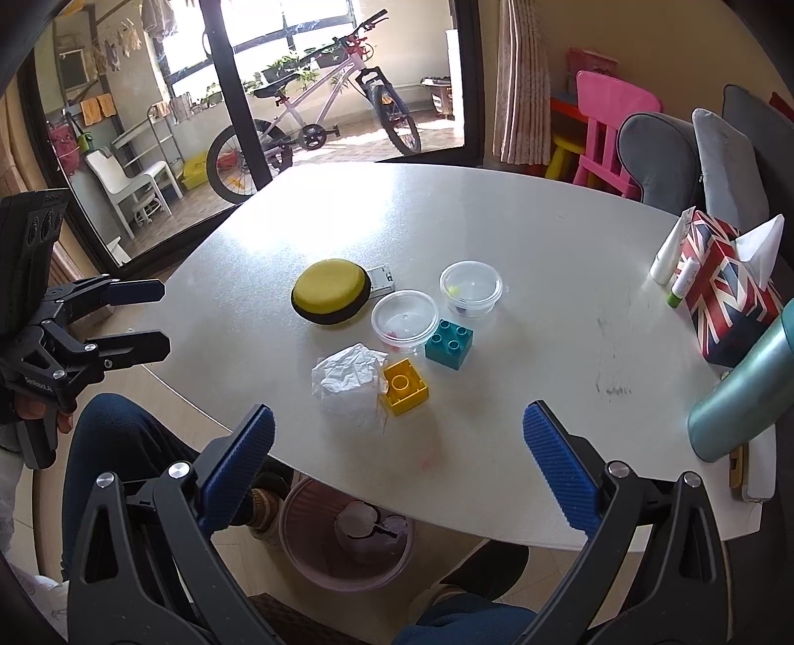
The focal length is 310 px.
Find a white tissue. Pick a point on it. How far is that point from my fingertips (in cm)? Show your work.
Where the fingertips would meet: at (399, 405), depth ≈ 12.9 cm
White tissue: at (348, 381), depth ≈ 22.3 cm
Forward = object depth - fingertip depth = 22.3 - 12.9 = 9.4 cm
Right of the fingertips ≈ -3.7 cm
Down from the fingertips ≈ 0.8 cm
Distance = √(forward² + right² + down²) = √(9.4² + (-3.7)² + 0.8²) = 10.1 cm
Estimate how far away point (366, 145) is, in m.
1.885
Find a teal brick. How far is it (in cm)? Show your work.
Position in the image: (447, 348)
Edge pixels: (440, 363), (456, 325)
Span in pixels = √((456 - 440)² + (363 - 325)²) = 41 px
Actual span ≈ 3.5 cm
Depth = focal length × actual span / span in pixels = 310 × 3.5 / 41 = 26.5 cm
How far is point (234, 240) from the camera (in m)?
0.450
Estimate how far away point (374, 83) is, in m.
1.287
